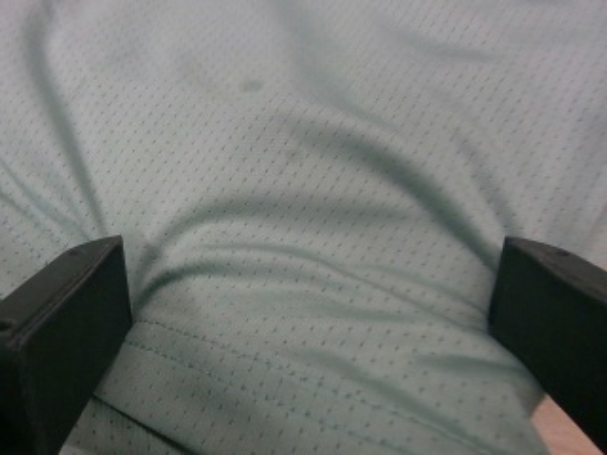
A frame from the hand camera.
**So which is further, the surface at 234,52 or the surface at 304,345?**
the surface at 234,52

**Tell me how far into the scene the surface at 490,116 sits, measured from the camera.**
4.8 inches

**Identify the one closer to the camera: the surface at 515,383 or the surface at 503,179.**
the surface at 515,383

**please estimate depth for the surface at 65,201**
4.0 inches

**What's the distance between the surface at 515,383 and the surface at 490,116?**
2.9 inches

